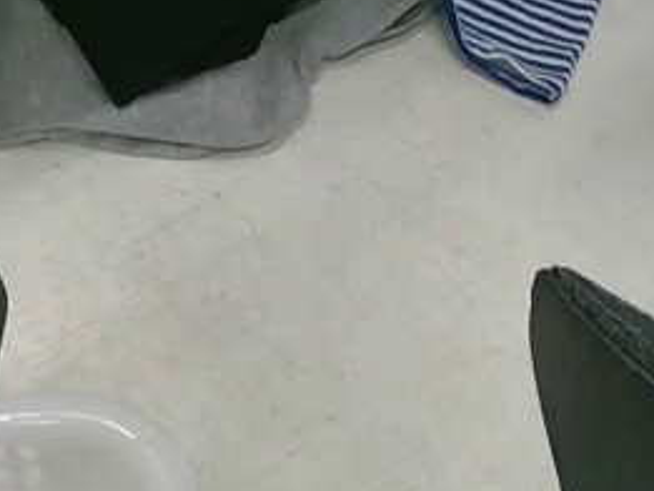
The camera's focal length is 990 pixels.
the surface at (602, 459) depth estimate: 11.8 cm
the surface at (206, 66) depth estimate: 48.1 cm
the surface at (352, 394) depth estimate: 44.4 cm
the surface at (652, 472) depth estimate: 10.1 cm
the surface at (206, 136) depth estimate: 47.9 cm
